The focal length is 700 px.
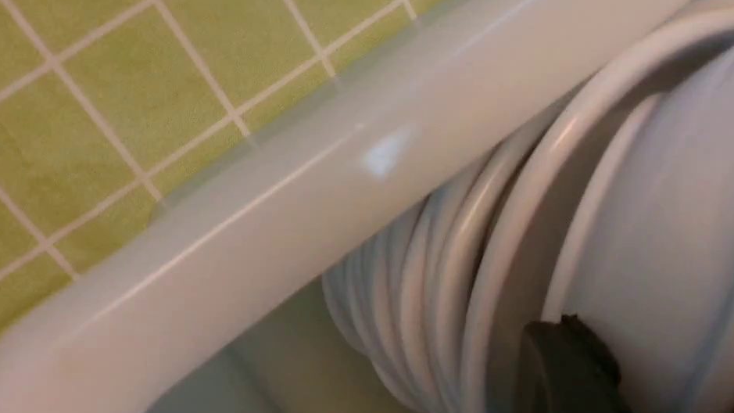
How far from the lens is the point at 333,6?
0.254 m

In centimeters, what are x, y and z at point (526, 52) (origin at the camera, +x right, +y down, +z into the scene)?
(2.9, -2.8, 13.0)

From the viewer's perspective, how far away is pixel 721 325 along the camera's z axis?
10.0 cm

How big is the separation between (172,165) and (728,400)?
19.1 cm

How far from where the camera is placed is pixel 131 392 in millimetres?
122

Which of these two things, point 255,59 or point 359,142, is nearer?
point 359,142

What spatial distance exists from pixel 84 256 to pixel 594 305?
0.181 meters

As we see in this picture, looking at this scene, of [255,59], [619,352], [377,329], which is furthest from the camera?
[255,59]

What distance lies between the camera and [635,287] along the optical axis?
111 millimetres

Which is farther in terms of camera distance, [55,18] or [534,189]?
[55,18]

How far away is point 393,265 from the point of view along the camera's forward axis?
16.2 centimetres

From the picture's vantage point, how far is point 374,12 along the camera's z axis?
10.27 inches

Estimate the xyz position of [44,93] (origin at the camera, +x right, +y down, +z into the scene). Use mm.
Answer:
(-104, -37, 223)

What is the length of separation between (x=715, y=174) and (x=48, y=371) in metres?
0.109

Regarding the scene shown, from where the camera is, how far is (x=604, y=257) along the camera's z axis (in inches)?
4.64

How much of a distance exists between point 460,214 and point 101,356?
7.2 centimetres

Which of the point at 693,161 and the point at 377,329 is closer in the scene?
the point at 693,161

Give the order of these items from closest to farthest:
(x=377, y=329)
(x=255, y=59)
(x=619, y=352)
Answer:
1. (x=619, y=352)
2. (x=377, y=329)
3. (x=255, y=59)

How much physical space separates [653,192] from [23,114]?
0.626 ft

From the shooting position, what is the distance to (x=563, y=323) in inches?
4.59

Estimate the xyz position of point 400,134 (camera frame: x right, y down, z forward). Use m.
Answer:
(0.006, -0.013, 0.127)

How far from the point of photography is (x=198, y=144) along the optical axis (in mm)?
247

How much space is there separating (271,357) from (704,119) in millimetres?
186
